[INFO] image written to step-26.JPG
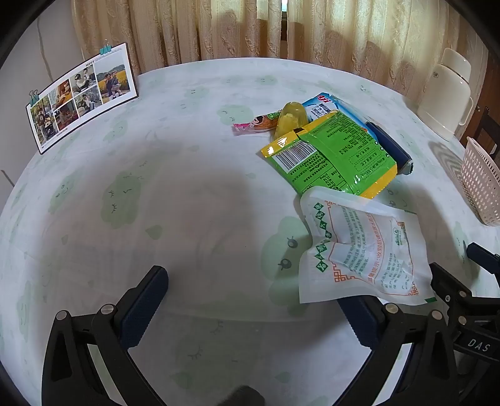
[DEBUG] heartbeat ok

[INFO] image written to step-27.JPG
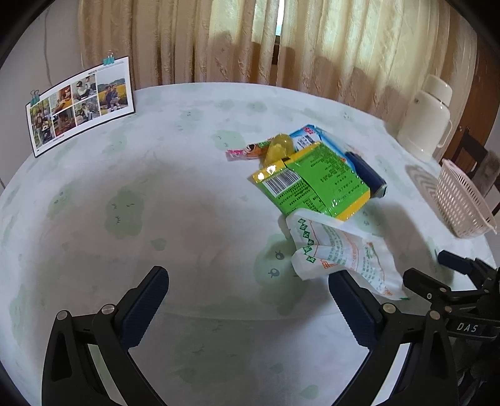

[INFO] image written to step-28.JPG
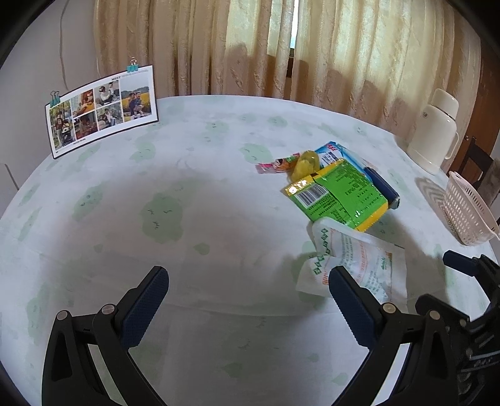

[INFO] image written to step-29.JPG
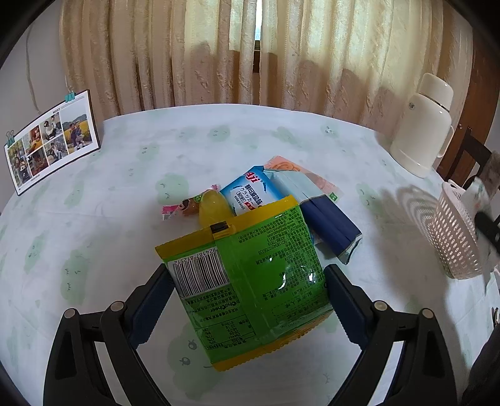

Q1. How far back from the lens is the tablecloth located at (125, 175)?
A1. Approximately 9.7 inches.

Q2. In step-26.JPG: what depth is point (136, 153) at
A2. 7.2 inches from the camera.

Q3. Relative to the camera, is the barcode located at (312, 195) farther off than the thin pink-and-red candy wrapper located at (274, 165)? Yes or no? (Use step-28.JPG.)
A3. no

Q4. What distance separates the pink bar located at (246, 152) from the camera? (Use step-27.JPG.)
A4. 8.6 inches.

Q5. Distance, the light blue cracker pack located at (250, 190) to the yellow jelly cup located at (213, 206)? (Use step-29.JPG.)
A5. approx 1.5 inches

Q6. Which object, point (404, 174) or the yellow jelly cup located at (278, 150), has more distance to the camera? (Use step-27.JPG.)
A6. Point (404, 174), it's more distant.

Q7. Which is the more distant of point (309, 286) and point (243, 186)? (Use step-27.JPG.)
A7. Point (243, 186), it's more distant.

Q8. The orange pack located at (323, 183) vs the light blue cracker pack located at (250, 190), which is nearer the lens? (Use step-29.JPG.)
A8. The light blue cracker pack is nearer.

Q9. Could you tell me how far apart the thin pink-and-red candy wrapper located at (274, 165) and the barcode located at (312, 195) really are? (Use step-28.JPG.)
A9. ~2.7 inches

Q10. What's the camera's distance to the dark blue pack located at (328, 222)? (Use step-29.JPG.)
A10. I'd say 6.6 inches.

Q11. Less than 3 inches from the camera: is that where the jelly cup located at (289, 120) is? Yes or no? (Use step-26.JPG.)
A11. no

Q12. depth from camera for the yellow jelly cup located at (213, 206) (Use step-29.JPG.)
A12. Estimated at 6.5 inches.

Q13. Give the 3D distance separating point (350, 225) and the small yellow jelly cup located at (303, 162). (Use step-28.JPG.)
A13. Around 3.6 inches.

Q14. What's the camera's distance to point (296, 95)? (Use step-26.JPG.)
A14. The depth is 10.4 inches.

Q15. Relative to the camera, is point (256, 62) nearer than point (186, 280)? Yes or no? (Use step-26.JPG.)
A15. no

